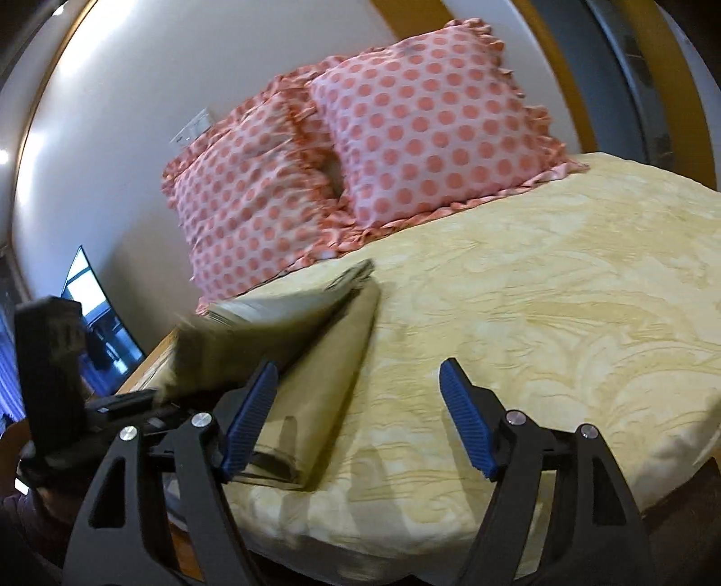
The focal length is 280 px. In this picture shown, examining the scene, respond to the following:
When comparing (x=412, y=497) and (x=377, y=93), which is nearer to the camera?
(x=412, y=497)

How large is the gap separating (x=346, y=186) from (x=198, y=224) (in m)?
0.416

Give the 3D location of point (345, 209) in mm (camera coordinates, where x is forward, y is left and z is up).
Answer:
(614, 30, 197)

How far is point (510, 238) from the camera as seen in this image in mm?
264

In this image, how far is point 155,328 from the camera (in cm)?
103.9

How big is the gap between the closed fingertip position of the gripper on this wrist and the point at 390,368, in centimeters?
6.0

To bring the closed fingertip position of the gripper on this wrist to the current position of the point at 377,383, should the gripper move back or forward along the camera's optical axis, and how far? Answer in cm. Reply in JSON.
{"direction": "forward", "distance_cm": 4.7}

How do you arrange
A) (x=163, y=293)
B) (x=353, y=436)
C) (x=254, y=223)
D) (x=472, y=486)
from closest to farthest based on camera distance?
(x=472, y=486) → (x=353, y=436) → (x=254, y=223) → (x=163, y=293)

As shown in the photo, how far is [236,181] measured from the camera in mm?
591

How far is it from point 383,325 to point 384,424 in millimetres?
106

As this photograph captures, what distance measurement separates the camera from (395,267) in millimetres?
341

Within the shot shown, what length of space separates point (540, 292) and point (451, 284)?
3.33 inches

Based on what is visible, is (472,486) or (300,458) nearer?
(472,486)

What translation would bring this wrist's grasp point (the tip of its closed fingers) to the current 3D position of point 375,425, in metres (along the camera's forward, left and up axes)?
(0.015, -0.008, -0.037)

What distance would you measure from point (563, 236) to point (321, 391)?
261 millimetres

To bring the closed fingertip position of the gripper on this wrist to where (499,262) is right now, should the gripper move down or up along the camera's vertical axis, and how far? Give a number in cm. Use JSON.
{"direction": "up", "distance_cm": 6.7}

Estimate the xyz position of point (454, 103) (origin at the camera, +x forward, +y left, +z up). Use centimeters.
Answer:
(38.7, -17.1, 34.4)

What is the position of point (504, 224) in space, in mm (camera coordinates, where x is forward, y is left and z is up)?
(301, -179, 88)

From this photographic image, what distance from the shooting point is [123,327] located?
845mm

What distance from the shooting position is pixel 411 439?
12.6cm

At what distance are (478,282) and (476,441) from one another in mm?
174

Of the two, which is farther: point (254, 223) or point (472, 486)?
point (254, 223)

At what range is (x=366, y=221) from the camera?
1.772ft

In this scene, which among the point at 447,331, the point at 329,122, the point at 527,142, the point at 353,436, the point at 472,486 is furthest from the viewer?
the point at 329,122

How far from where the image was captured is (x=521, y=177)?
39.6cm

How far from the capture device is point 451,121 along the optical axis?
397mm

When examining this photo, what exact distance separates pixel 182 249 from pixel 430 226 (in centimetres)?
84.8
